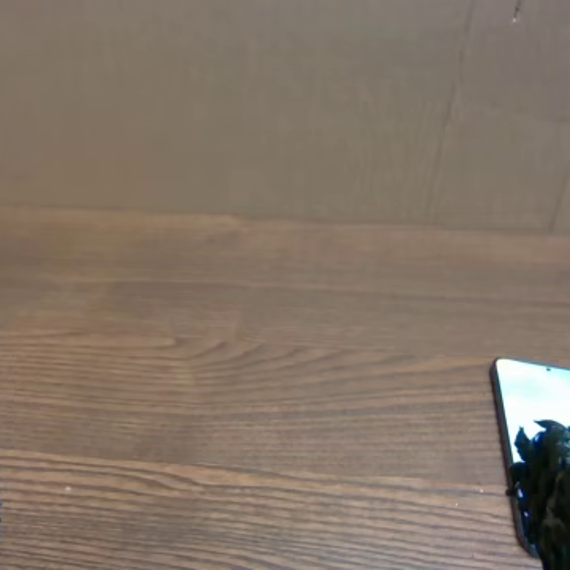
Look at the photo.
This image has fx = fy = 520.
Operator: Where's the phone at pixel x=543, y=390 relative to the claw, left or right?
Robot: Right
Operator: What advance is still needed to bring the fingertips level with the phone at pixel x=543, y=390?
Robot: 21.2cm
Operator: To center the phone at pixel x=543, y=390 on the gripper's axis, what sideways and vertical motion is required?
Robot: 20.5cm to the right, 14.6cm down
